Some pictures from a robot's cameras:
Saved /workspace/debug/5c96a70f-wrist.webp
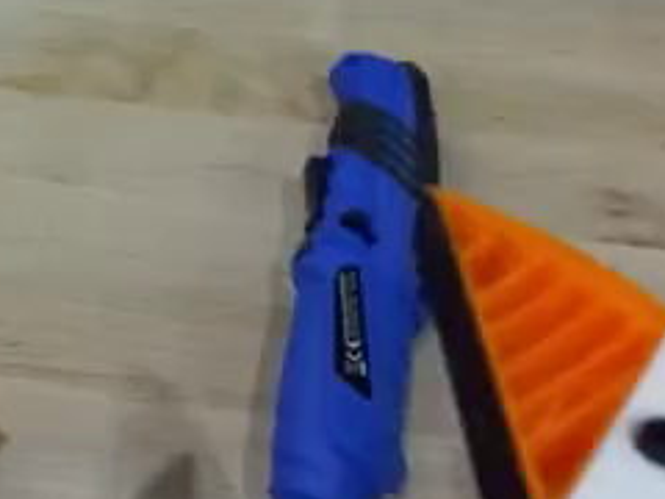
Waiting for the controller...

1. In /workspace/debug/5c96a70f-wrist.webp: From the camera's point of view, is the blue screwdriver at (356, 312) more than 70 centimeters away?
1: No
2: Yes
1
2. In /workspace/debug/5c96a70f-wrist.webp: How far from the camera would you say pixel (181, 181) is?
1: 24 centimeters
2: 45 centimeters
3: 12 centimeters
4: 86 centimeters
2
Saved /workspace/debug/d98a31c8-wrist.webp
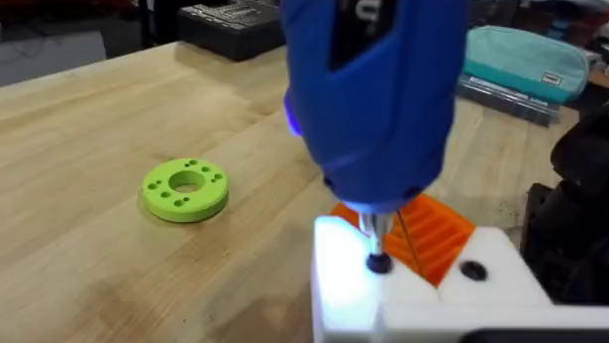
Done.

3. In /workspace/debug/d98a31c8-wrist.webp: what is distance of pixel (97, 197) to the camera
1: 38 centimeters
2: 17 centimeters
1
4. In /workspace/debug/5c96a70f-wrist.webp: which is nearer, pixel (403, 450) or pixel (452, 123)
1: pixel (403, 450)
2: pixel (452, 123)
1
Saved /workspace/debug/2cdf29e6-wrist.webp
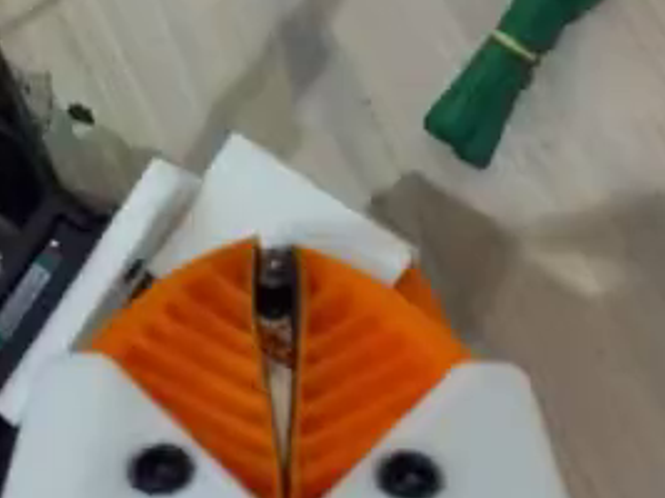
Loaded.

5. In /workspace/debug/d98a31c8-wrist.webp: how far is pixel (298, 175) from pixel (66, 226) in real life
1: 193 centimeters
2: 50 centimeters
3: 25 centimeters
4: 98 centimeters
3
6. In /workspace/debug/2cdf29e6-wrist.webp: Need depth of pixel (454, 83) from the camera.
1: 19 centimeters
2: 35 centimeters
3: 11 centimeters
2
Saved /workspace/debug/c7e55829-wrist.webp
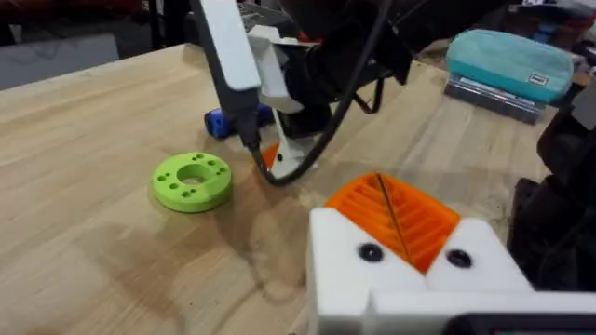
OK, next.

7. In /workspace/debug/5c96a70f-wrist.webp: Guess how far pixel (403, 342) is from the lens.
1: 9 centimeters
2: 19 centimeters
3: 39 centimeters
3
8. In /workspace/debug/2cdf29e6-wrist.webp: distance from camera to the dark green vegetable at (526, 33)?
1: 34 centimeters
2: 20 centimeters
1
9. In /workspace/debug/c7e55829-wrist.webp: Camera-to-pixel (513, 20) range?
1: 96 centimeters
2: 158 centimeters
2
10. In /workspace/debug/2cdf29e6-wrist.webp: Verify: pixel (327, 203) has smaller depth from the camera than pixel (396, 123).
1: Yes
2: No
1
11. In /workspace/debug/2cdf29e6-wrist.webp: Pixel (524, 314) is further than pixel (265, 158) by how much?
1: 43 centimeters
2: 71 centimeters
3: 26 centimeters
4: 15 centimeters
4
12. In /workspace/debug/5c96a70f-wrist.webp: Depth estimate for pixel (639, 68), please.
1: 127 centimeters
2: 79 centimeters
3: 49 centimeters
3
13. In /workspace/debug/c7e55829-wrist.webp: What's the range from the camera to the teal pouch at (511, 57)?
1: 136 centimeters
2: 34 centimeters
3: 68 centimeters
3
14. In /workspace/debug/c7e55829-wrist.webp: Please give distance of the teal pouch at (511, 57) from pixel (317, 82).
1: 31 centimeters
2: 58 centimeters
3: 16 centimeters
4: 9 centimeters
2
